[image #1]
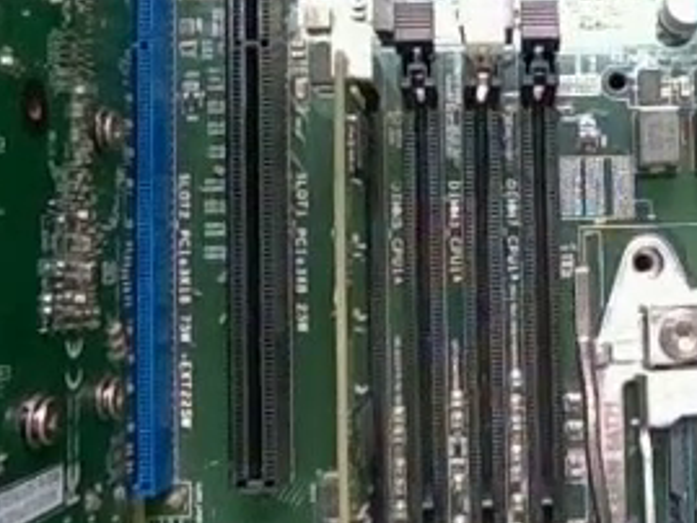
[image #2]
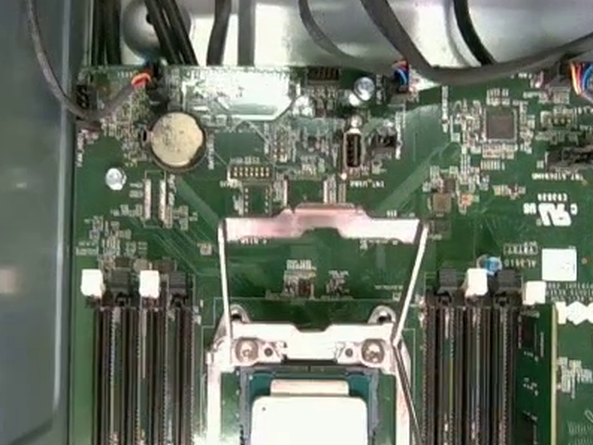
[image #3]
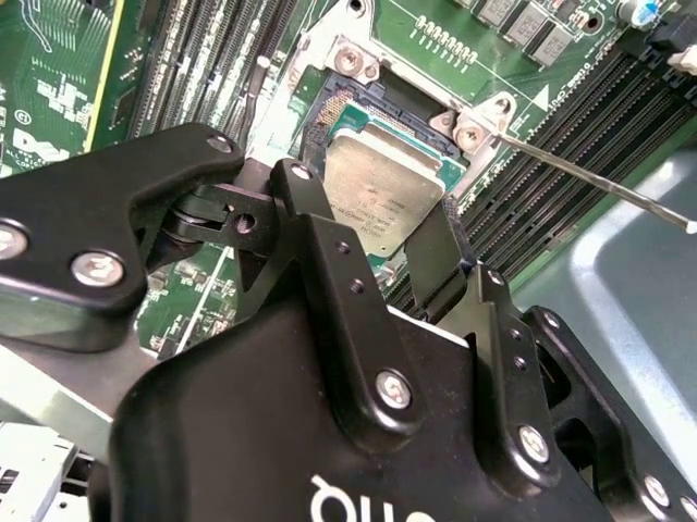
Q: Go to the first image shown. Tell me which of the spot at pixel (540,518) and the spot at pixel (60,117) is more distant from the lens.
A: spot at pixel (540,518)
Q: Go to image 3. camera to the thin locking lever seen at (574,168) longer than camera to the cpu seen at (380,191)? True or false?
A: False.
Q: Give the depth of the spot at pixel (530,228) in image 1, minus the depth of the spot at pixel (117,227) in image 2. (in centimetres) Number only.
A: -4.6
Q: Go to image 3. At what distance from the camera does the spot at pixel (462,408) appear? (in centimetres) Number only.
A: 8.1
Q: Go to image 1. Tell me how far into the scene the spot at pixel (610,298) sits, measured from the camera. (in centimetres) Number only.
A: 17.5
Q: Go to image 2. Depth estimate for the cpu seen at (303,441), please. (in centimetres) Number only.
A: 20.7
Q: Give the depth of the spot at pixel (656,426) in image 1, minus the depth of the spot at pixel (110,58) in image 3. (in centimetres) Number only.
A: 6.3
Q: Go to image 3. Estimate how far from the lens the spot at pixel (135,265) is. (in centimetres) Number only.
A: 6.6
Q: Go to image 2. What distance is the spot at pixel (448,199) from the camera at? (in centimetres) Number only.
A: 22.7
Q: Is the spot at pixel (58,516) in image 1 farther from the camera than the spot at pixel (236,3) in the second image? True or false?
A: False.
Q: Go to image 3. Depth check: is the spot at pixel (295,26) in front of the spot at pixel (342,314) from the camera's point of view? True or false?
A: False.
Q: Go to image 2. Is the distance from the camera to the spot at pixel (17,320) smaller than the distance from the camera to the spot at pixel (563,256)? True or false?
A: True.
